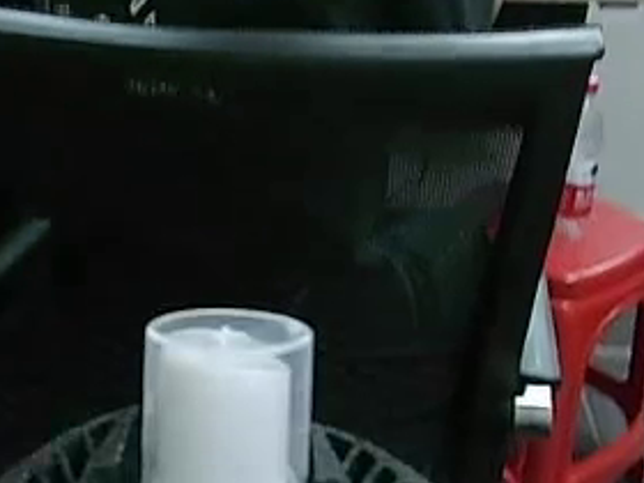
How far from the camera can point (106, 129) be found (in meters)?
0.65

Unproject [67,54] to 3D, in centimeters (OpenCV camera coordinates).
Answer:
(-15.0, -11.1, 60.9)

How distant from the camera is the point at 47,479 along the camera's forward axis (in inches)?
4.48

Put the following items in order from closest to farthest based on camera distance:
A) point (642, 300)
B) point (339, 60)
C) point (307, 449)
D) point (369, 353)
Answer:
point (307, 449) < point (339, 60) < point (369, 353) < point (642, 300)

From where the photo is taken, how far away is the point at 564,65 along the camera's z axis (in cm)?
59.4

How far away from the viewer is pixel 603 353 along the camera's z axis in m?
1.75

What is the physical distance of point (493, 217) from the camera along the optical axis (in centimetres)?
70.5

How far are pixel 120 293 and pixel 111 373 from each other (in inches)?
2.89

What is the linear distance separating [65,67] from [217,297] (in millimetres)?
206

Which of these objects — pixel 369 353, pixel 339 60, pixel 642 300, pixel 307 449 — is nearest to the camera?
pixel 307 449

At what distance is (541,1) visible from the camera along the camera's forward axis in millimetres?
1601

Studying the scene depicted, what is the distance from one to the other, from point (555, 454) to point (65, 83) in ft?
3.07

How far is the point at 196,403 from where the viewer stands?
124 millimetres

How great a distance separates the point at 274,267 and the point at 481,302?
0.15m

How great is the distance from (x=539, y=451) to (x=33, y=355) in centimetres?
77.2

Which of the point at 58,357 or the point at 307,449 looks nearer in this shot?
the point at 307,449

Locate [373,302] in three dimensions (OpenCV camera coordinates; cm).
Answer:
(3.7, 4.4, 74.8)

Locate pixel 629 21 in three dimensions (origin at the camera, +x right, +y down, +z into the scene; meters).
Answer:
(0.606, -0.434, 2.124)

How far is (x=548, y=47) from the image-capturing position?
1.925 ft

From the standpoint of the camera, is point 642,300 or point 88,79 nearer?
point 88,79

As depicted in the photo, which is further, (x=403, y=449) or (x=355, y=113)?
(x=403, y=449)

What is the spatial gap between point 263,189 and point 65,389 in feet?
0.81

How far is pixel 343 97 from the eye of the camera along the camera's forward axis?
61.8 centimetres
